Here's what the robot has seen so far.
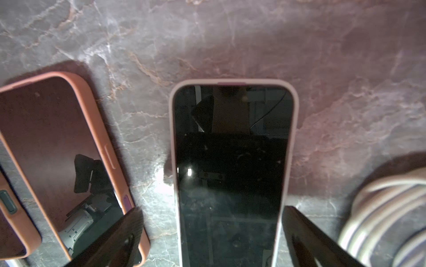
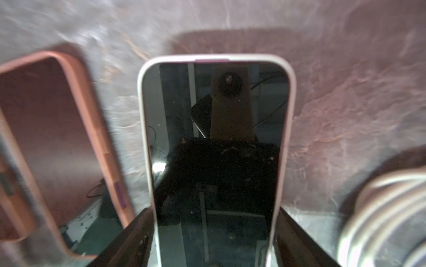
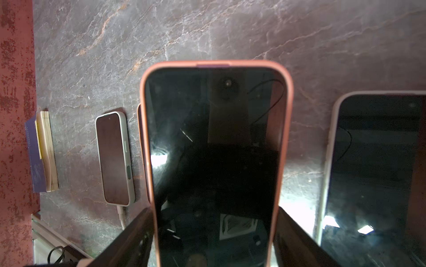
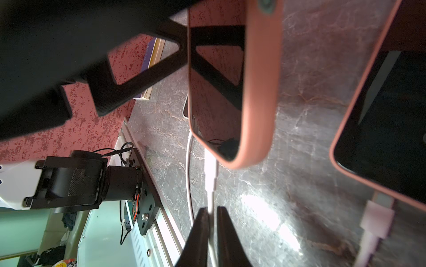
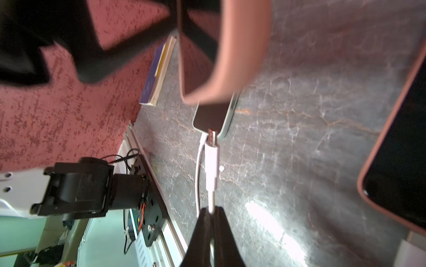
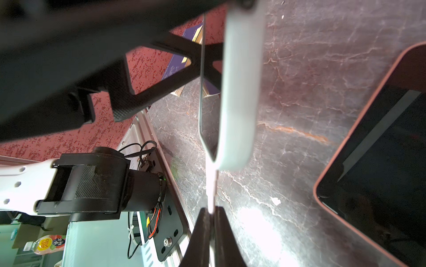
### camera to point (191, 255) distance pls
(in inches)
Around 2.4 inches.

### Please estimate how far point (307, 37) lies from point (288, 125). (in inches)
Around 4.6 inches.

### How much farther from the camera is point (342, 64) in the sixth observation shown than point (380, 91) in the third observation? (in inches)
1.7 inches.

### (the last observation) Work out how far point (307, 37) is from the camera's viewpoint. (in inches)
Around 7.7 inches.

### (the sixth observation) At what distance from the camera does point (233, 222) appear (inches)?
Around 7.2 inches.

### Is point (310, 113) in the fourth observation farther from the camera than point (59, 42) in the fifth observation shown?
Yes.

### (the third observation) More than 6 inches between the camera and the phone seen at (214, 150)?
No.

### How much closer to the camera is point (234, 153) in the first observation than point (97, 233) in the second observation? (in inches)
1.3 inches.

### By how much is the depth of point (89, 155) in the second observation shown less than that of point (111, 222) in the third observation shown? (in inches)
6.9 inches.

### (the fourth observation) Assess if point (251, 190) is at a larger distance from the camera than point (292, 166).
Yes.

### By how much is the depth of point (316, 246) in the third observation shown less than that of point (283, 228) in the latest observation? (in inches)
3.5 inches.

